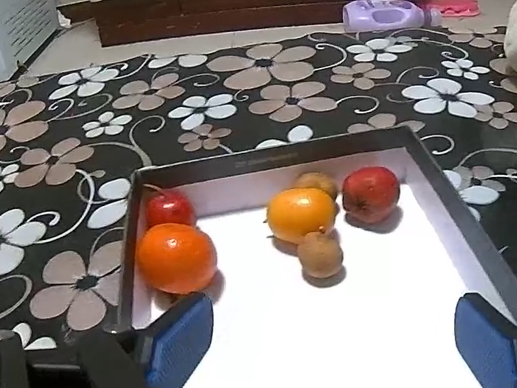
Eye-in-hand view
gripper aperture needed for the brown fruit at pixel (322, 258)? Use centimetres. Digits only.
2.3
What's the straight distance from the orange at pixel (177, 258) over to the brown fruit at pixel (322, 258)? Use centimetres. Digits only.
7.4
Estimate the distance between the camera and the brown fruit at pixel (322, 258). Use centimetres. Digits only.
27.2
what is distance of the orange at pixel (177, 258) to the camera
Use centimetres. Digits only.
25.4
